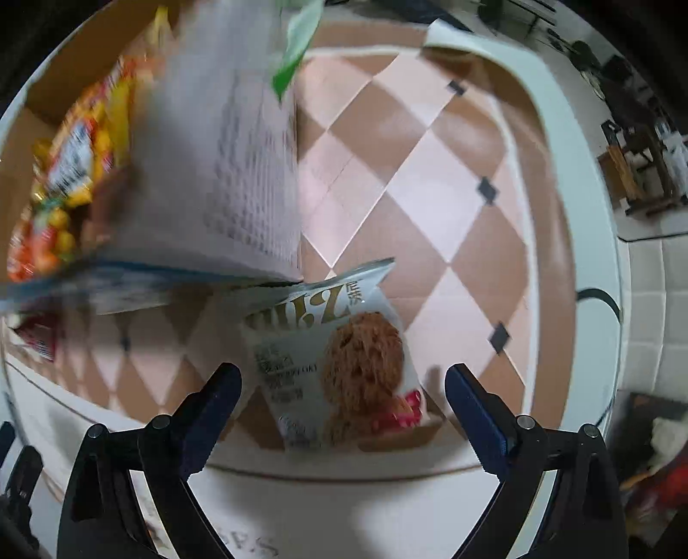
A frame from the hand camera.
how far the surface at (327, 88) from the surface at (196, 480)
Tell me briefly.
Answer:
Just about 266 millimeters.
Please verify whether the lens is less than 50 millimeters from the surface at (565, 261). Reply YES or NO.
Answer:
NO
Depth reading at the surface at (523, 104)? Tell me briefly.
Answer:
The surface at (523, 104) sits about 116 millimeters away.
